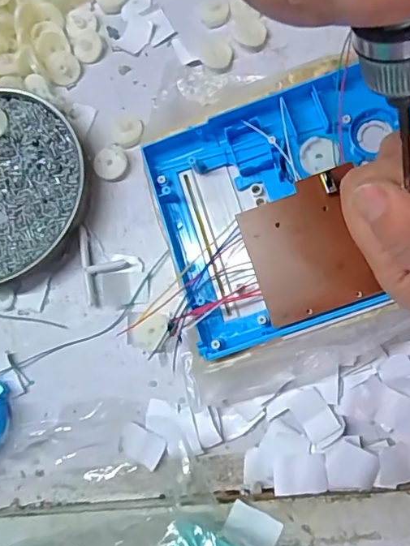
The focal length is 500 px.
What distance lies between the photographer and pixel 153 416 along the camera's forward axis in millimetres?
321

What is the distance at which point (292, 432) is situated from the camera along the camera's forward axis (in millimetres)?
301

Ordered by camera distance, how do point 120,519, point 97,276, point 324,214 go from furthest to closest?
point 97,276
point 120,519
point 324,214

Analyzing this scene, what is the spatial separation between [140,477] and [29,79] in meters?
0.28

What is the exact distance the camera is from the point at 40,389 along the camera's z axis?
0.34m

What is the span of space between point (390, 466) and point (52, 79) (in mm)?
341

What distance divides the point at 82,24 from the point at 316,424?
1.065ft

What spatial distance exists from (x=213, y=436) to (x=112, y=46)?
28.1 centimetres

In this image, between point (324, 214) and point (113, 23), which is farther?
point (113, 23)

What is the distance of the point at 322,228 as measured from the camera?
0.28 metres

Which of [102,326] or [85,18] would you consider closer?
[102,326]

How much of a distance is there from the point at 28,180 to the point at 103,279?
9.1cm

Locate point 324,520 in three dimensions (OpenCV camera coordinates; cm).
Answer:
(6.7, 13.5, 28.2)

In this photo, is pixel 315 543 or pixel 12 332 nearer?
pixel 315 543

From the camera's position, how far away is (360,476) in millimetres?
284

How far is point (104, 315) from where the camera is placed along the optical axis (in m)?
0.34

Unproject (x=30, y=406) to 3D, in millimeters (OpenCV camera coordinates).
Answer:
(-111, 85, 342)

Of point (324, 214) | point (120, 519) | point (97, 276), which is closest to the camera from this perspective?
point (324, 214)

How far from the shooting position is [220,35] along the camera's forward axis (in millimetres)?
351

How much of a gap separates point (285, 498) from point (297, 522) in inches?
0.54

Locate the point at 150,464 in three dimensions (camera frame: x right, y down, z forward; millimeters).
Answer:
(-31, 115, 317)

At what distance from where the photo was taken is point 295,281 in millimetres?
276

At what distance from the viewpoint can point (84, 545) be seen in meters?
0.31
